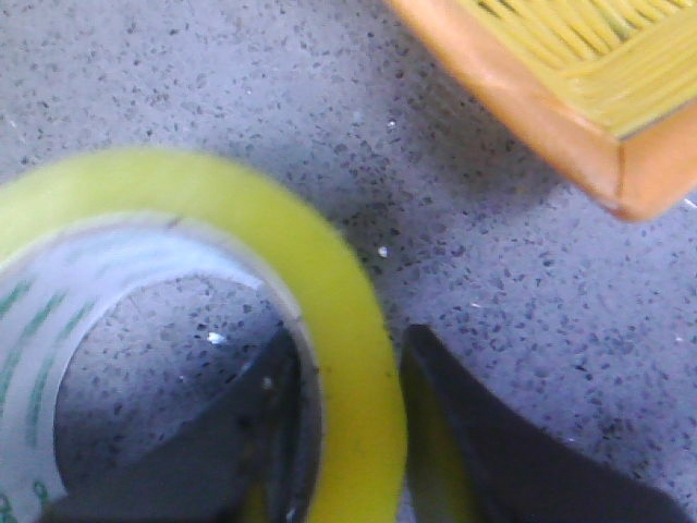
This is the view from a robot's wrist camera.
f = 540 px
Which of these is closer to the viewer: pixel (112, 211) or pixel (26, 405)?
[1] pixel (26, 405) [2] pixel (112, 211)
2
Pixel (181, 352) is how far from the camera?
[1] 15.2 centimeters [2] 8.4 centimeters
1
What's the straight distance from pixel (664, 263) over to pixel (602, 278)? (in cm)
1.8 centimeters.
